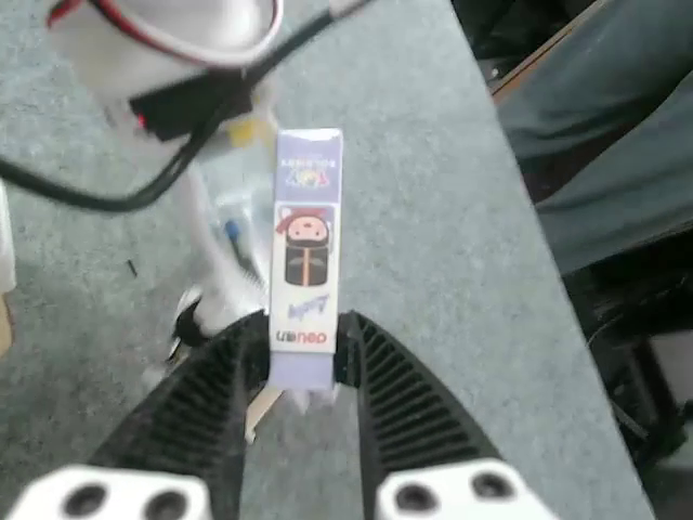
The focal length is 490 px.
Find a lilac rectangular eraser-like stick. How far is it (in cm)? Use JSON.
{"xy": [304, 286], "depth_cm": 12.6}
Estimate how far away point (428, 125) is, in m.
0.51
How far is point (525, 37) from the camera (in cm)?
152.5
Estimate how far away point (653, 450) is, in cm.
131.5
